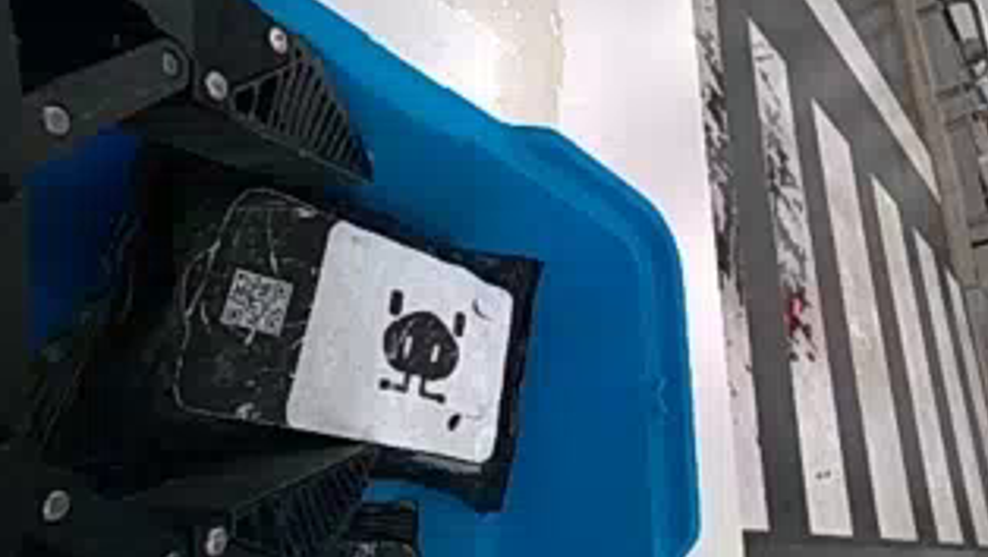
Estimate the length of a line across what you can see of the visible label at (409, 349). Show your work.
Real size ≈ 5.4 cm
Endpoints: (386, 440), (432, 260)
Size in pixels = √((432 − 386)² + (440 − 260)²) = 186 px
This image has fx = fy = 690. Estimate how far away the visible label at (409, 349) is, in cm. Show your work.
Depth = focal length × real size ÷ size in pixels = 690 × 5.4 ÷ 186 = 20.0 cm
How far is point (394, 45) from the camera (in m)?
0.274
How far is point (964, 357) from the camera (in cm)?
500.7
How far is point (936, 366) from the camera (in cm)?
429.6
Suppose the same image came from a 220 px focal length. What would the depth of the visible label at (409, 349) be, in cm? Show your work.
Depth = focal length × real size ÷ size in pixels = 220 × 5.4 ÷ 186 = 6.4 cm
